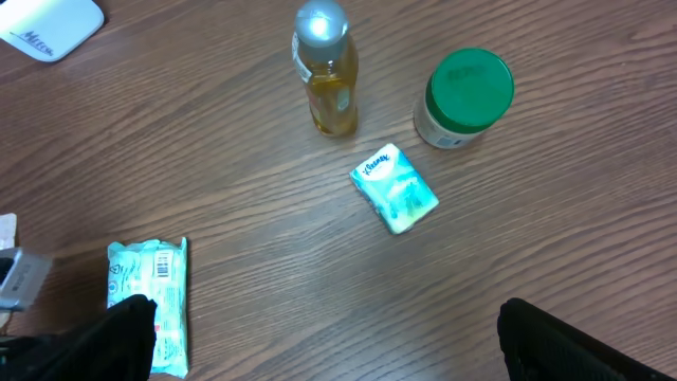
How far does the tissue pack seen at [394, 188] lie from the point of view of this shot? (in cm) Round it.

32 cm.

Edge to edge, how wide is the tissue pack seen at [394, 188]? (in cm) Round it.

7 cm.

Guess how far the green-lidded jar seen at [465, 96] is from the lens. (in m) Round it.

0.27 m.

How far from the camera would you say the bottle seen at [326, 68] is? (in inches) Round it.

9 in.

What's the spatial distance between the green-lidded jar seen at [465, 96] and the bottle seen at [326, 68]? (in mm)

119 mm.

